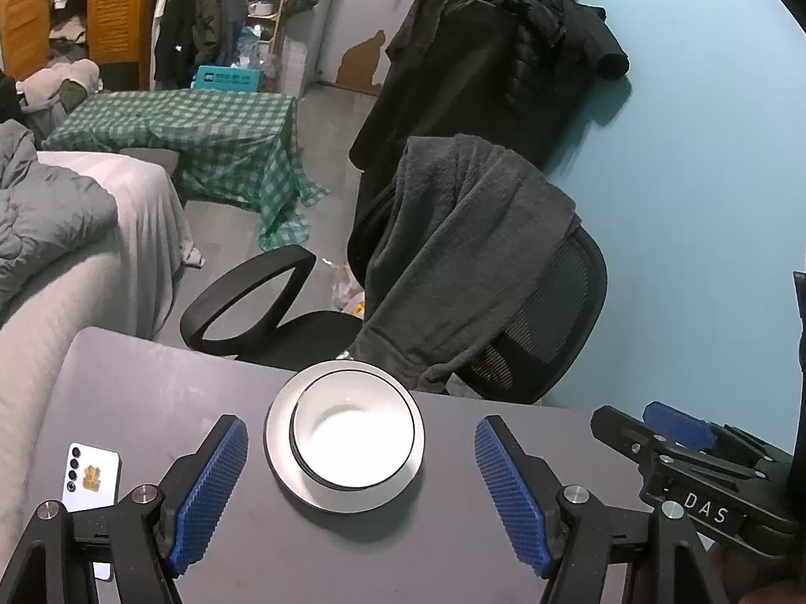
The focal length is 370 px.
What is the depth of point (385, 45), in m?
2.043
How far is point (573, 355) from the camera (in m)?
0.473
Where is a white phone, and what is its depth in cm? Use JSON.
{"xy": [93, 470], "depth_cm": 29.9}
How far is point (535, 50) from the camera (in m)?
0.590
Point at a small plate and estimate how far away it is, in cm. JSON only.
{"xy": [319, 399], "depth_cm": 34.9}
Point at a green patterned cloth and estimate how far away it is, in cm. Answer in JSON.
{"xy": [236, 142], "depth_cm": 120.1}
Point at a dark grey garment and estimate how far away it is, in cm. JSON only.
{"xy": [479, 224], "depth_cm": 50.4}
